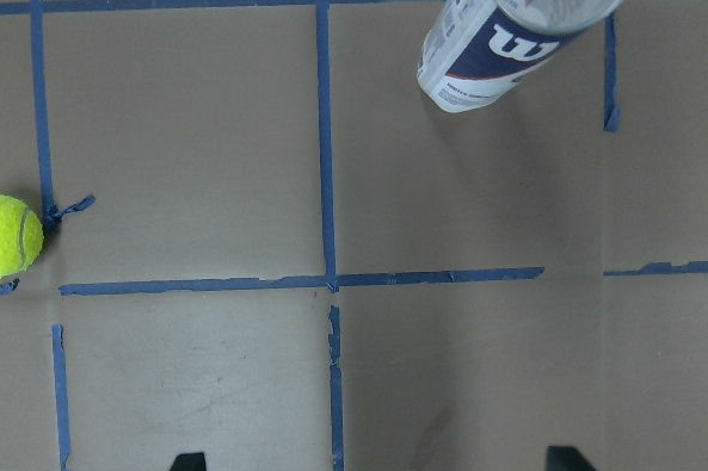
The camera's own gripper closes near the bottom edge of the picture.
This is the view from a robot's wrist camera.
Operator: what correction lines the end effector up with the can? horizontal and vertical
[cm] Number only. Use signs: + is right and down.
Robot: [+7.6, -16.7]
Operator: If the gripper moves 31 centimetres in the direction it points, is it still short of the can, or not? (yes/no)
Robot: No.
